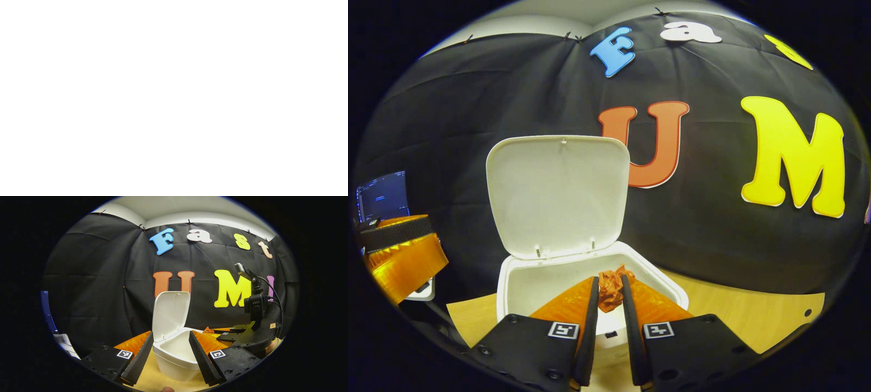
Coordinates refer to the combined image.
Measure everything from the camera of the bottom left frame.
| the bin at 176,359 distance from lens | 6.5 inches |
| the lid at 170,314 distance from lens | 10.7 inches |
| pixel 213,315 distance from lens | 22.0 inches |
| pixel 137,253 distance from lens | 25.9 inches |
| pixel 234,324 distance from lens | 20.8 inches |
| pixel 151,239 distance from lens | 26.1 inches |
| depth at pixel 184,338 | 13.1 inches |
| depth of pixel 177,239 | 25.0 inches |
